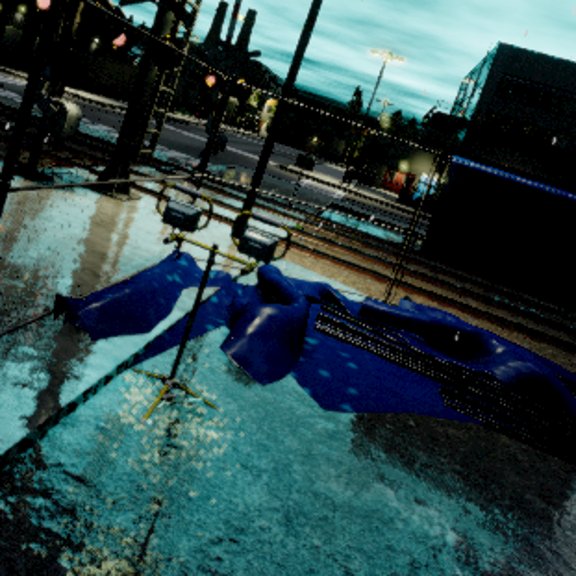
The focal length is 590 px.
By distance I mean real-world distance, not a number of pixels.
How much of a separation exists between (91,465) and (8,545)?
931 millimetres

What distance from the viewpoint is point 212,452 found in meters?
5.15

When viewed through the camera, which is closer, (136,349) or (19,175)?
(136,349)

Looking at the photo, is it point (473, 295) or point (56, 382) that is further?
point (473, 295)

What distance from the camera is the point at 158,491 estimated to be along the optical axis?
4430mm

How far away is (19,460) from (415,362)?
19.9ft

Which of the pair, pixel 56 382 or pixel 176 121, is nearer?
pixel 56 382

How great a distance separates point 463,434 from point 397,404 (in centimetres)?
84

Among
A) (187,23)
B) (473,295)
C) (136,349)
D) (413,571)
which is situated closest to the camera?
(413,571)

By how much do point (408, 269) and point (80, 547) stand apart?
503 inches

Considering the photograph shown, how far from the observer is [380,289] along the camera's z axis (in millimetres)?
13187

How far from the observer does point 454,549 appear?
5.27 m

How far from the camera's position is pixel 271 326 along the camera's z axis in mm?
7302

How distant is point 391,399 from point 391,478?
1702mm

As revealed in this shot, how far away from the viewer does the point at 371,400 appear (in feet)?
23.9

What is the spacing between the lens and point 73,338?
5713 millimetres

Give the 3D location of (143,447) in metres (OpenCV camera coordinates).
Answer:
(-1.15, 1.20, 4.83)

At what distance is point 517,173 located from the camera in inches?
1941

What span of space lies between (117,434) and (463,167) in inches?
333

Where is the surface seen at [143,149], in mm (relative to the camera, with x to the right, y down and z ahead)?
(-3250, -3132, 12709)

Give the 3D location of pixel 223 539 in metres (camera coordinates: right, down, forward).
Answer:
(-0.46, 1.61, 4.26)

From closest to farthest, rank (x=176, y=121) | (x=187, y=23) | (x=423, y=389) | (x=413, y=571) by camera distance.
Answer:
(x=413, y=571) < (x=423, y=389) < (x=187, y=23) < (x=176, y=121)

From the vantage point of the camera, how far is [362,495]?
5460 millimetres
